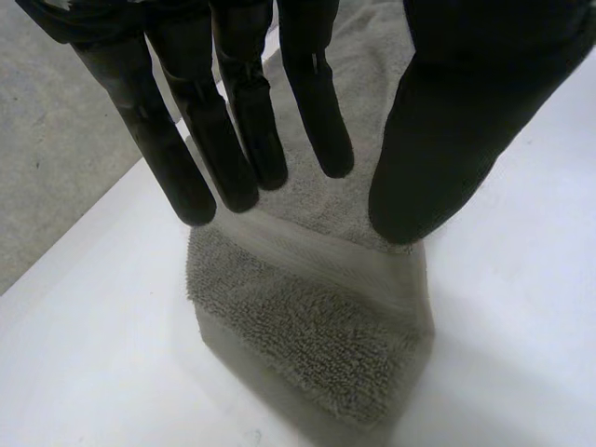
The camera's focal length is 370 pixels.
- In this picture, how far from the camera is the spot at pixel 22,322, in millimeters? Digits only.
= 452
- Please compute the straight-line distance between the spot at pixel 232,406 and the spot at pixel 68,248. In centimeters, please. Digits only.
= 42.9
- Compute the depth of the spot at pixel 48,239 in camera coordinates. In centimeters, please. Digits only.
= 59.1
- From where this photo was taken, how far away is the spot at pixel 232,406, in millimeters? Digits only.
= 257
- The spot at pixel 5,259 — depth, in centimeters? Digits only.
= 56.0
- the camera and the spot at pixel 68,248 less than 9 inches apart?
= No
